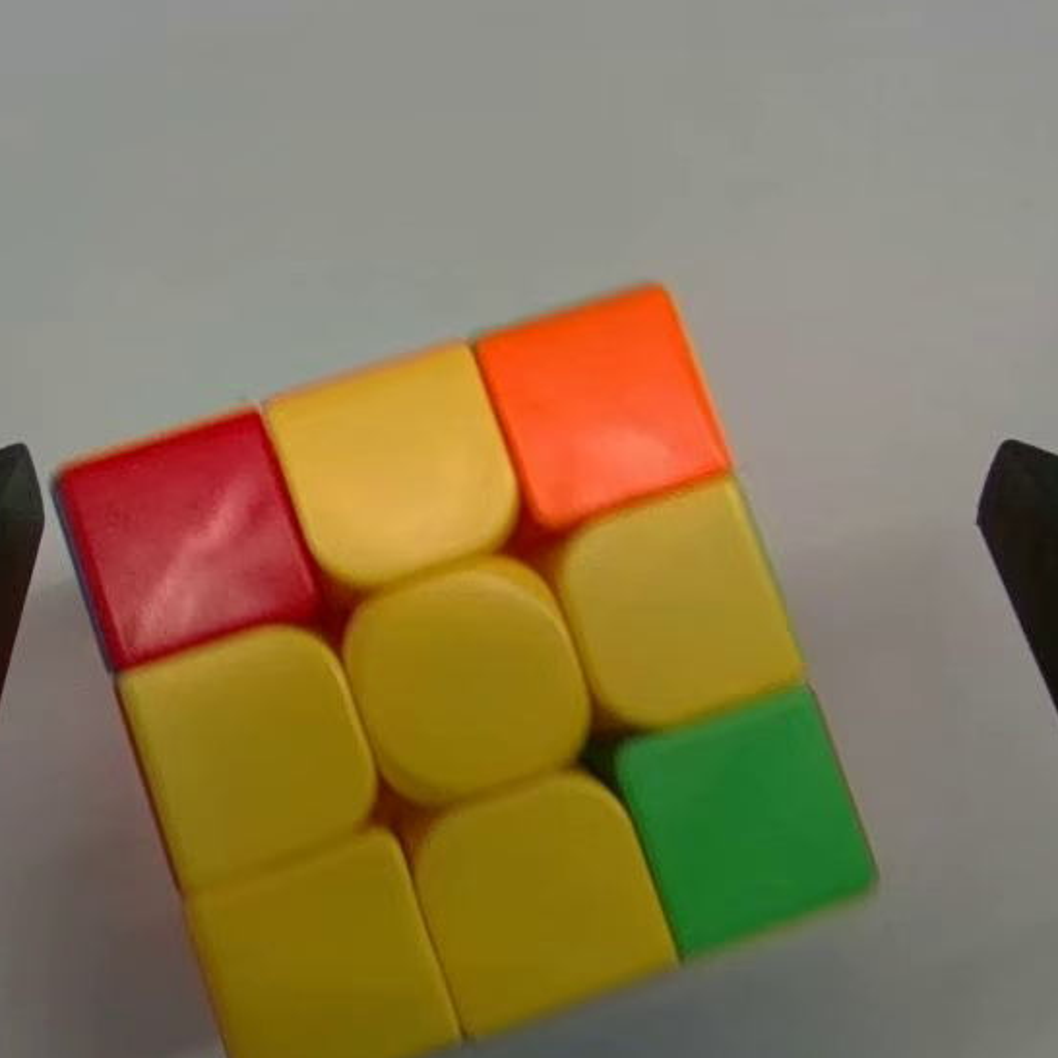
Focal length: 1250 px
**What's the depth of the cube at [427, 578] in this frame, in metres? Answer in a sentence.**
The cube at [427, 578] appears at a camera distance of 0.104 metres.

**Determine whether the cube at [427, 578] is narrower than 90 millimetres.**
Yes.

